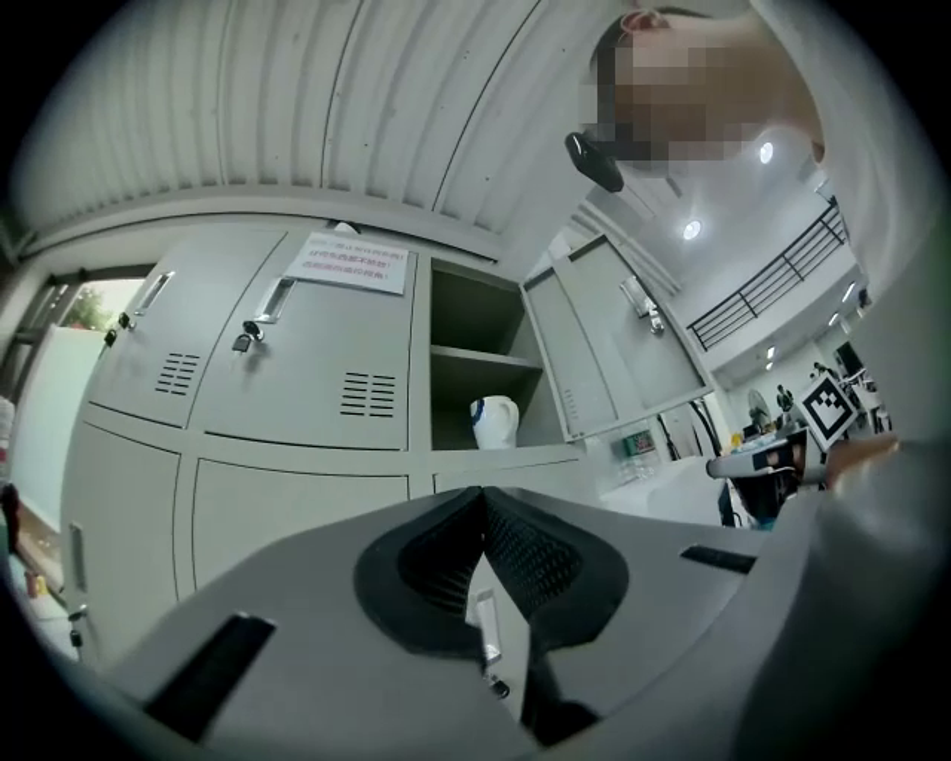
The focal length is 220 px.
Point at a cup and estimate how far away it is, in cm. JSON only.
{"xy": [497, 421], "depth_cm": 36.5}
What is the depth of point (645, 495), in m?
0.31
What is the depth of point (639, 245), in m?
3.57
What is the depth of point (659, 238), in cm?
340.4
